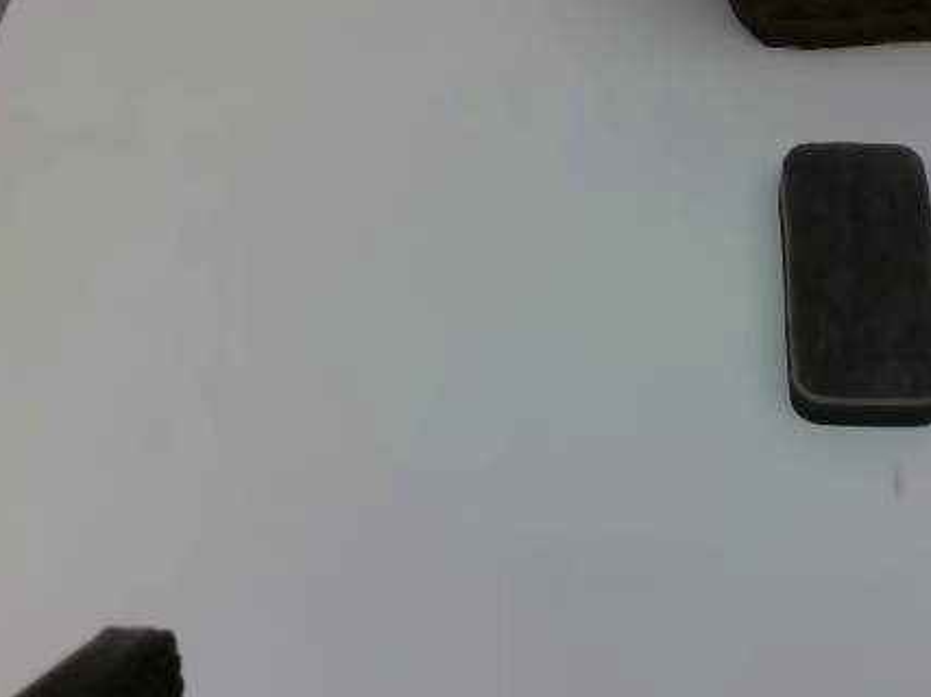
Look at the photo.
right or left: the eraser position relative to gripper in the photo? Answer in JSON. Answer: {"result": "right"}
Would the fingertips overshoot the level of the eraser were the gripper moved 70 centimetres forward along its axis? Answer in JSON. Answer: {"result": true}
